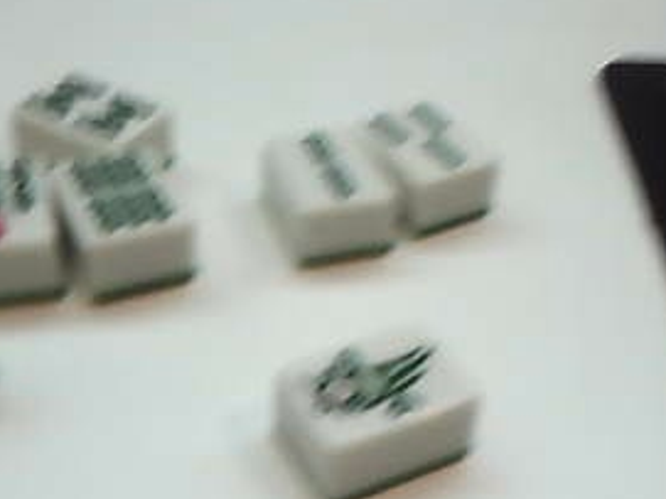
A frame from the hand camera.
1. how far away is the point at (138, 146) from the camera in this shot
(Unit: cm)
37 centimetres
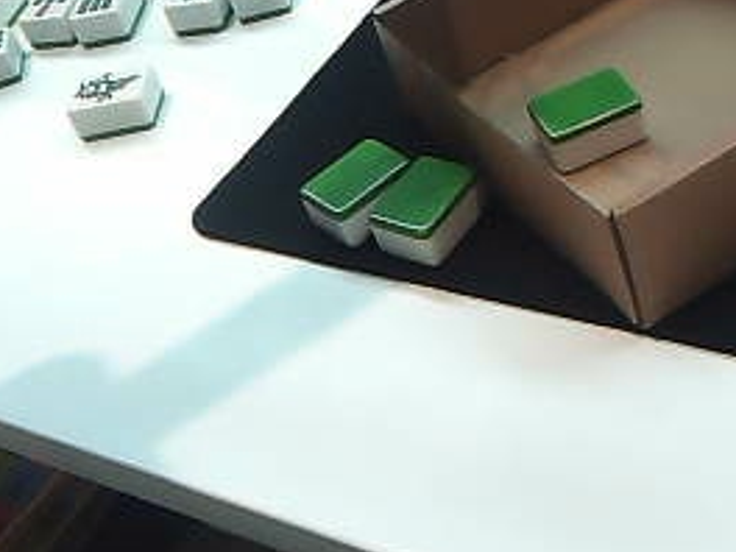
2. how far away is the point at (631, 266) from the camera in this shot
(Unit: cm)
46 centimetres
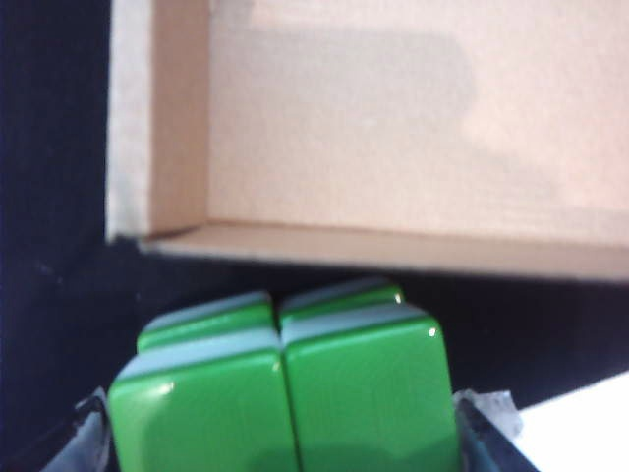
3. how far away is the point at (169, 218) from the camera in this shot
(Unit: cm)
8 centimetres
